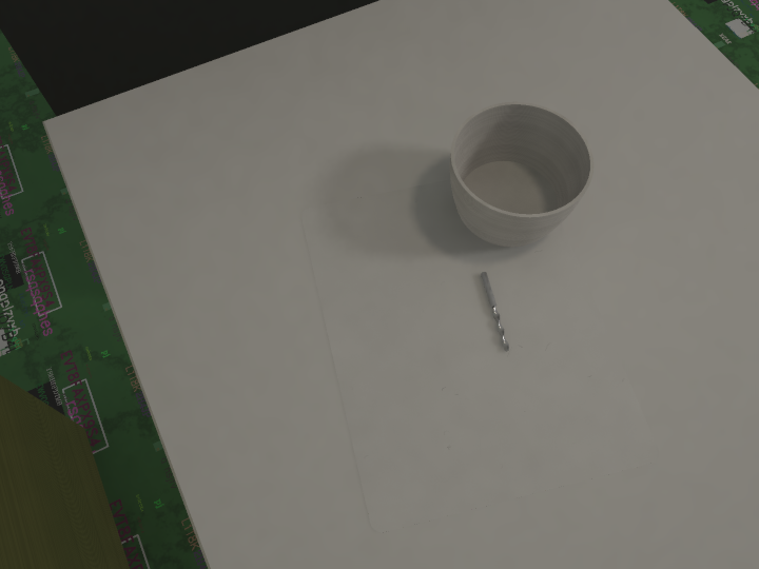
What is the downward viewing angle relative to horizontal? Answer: 64 degrees
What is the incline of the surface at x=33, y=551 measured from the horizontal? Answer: 90 degrees
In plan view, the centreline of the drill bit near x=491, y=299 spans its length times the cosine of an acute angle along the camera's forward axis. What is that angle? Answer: 12 degrees
